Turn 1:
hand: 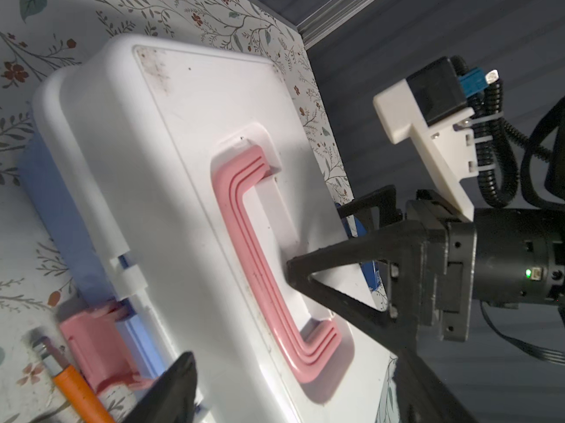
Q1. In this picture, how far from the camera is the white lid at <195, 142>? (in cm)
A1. ~13.5 centimetres.

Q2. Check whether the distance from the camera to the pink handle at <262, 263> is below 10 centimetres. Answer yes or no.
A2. No.

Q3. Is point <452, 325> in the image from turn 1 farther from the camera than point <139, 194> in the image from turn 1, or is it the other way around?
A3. Point <452, 325> in the image from turn 1.

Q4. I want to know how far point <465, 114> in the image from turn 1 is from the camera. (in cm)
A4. ~16.3 centimetres.

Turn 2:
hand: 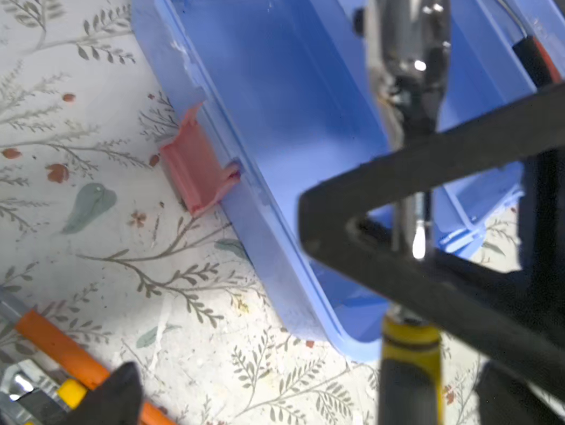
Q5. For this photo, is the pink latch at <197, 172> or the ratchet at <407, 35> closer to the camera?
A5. The ratchet.

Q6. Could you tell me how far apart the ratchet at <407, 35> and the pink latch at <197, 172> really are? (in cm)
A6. ~17.1 centimetres.

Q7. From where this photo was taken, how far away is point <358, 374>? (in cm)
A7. ~26.4 centimetres.

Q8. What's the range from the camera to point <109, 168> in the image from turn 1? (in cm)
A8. ~13.3 centimetres.

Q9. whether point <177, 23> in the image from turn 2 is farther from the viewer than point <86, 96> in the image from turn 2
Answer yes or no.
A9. No.

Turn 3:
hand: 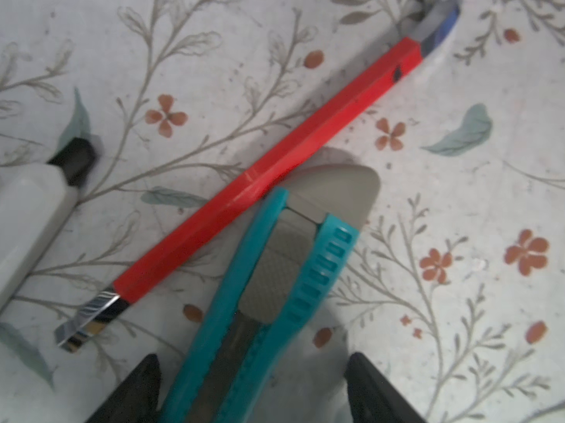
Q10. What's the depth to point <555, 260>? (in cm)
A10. ~11.2 centimetres.

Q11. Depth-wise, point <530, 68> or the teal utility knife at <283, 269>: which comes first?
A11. The teal utility knife at <283, 269>.

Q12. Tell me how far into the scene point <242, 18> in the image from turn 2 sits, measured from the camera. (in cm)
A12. ~29.8 centimetres.

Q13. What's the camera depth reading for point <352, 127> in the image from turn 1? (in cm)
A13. ~65.4 centimetres.

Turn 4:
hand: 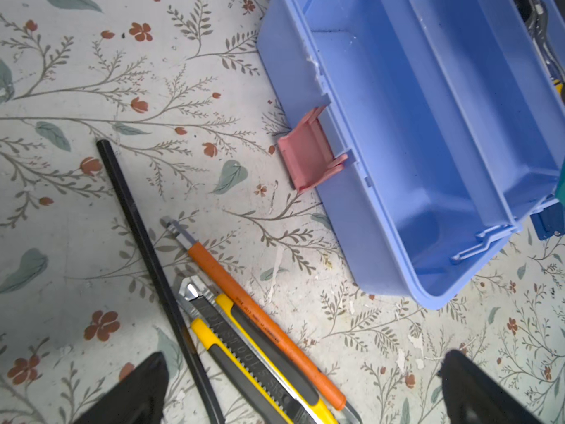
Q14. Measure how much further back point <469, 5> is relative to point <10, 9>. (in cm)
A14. ~5.8 centimetres.

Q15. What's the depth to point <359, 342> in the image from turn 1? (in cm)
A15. ~21.1 centimetres.

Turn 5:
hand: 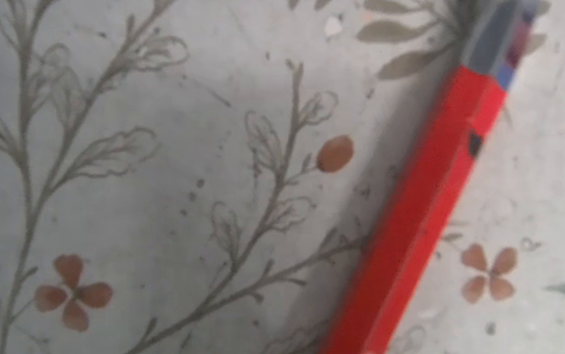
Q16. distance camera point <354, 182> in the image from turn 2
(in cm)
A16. ~8.9 centimetres.

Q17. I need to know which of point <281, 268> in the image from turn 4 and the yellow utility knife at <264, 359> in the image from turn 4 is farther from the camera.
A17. Point <281, 268> in the image from turn 4.

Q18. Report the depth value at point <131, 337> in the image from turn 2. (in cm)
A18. ~21.5 centimetres.

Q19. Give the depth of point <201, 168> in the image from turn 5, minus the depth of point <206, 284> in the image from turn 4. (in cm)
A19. -10.3 centimetres.

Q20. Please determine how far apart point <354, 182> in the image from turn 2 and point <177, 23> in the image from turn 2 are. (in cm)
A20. ~15.3 centimetres.

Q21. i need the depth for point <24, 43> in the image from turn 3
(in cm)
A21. ~8.6 centimetres.

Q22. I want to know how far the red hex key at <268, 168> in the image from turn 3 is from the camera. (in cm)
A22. ~8.8 centimetres.

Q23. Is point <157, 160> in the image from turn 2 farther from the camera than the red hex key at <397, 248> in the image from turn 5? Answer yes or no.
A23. Yes.

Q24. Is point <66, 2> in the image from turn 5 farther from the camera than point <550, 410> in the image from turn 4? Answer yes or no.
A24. No.

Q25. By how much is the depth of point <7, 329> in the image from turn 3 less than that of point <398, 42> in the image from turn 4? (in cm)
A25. 17.0 centimetres.

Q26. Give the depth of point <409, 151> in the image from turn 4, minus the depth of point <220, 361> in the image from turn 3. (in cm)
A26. 23.1 centimetres.

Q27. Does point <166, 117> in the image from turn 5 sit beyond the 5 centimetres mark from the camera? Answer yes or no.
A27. Yes.

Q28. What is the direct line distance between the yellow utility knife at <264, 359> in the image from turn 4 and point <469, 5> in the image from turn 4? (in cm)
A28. ~34.6 centimetres.

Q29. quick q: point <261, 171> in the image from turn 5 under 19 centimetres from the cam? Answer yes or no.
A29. Yes.

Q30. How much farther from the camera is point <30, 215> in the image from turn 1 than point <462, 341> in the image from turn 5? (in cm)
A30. 9.4 centimetres.

